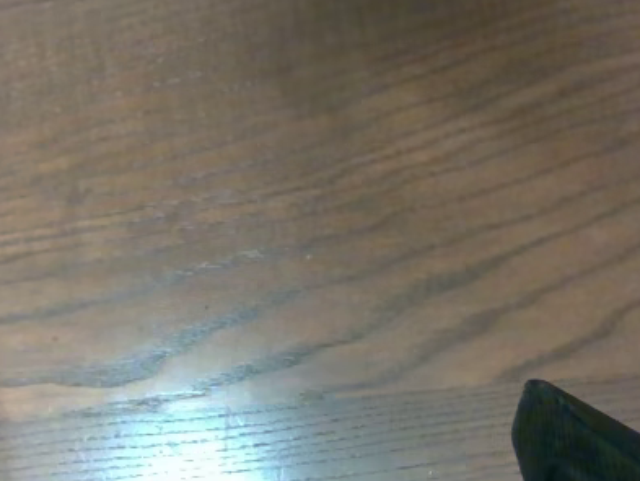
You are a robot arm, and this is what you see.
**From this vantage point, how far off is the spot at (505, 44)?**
about 8.5 in

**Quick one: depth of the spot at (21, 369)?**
about 9.1 in

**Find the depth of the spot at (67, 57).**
about 8.8 in

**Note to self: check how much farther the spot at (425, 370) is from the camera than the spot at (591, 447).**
about 5.6 in

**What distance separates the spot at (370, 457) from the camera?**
about 8.9 in

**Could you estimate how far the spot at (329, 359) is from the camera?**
about 8.8 in

